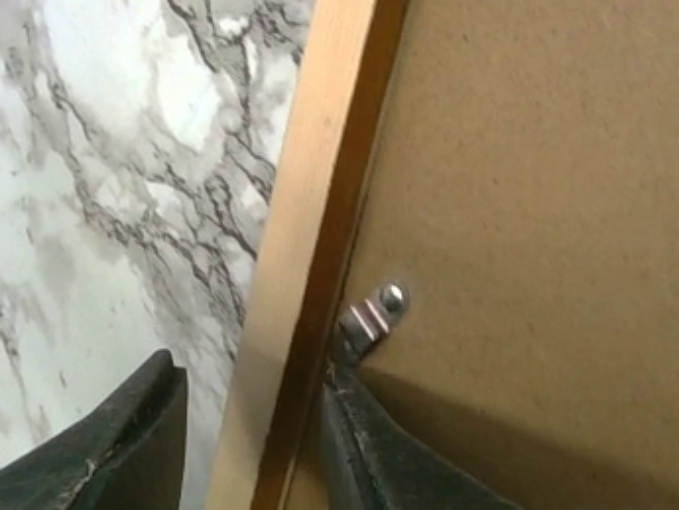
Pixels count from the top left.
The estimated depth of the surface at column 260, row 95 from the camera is 18 cm.
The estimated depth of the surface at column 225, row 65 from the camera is 19 cm.
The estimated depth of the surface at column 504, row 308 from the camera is 12 cm.
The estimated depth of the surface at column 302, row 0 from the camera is 17 cm.
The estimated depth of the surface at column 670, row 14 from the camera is 11 cm.
